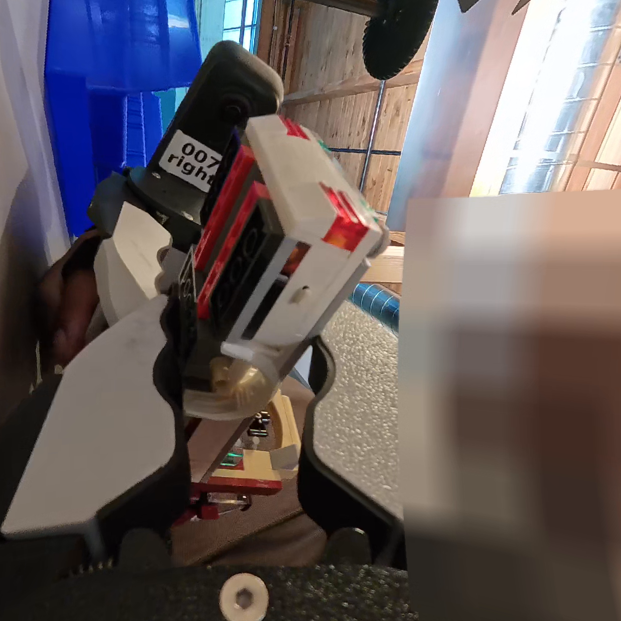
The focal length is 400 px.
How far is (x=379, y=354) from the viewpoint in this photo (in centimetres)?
10.2

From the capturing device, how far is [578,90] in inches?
73.14

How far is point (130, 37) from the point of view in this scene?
272 mm

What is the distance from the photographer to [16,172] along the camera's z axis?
0.17m

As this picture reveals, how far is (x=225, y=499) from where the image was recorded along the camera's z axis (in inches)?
6.59

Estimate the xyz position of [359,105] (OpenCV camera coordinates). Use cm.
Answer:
(45.3, -220.3, 457.6)

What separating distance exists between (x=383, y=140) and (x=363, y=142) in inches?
13.98

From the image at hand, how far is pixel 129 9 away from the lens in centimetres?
28.5

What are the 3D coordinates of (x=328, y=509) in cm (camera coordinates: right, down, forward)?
(0.2, 3.6, 7.2)

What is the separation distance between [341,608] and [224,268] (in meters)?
0.07

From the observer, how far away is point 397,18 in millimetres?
1570

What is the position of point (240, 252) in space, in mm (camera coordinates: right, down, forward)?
(-18, -14, 94)

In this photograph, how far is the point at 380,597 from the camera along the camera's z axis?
1.99 inches

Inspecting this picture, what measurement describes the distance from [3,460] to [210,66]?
0.20 meters

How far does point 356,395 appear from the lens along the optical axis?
0.09 m
